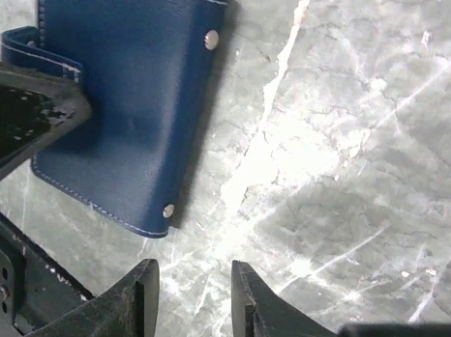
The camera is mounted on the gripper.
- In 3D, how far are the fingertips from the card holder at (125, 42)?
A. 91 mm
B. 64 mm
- A. 91 mm
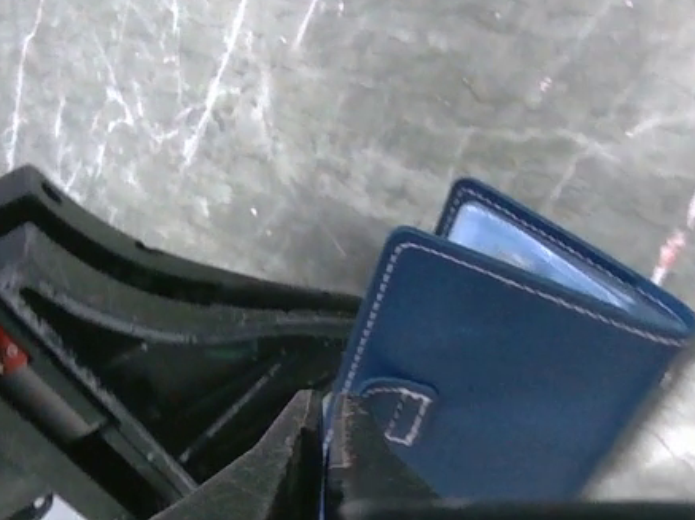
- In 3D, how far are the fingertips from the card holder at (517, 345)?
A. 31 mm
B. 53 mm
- B. 53 mm
